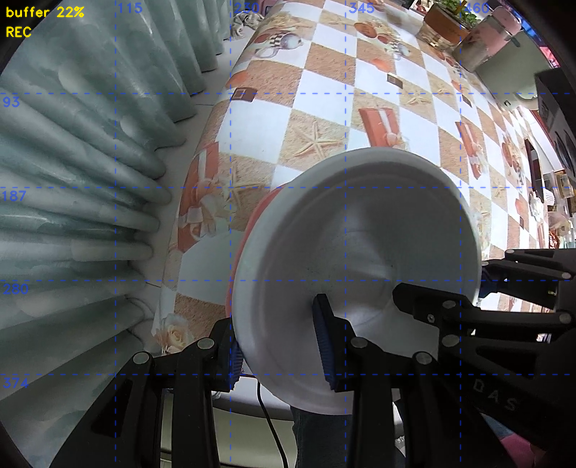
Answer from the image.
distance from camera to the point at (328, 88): 20.6 cm.
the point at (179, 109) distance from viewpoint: 64.2 cm.
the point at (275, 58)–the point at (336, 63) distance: 7.9 cm.
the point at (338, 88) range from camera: 20.7 cm.
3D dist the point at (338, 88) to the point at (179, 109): 70.2 cm.
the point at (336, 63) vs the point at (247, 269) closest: The point at (247, 269).
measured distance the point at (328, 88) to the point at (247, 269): 23.5 cm.
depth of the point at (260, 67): 19.5 cm.
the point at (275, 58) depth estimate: 19.7 cm.
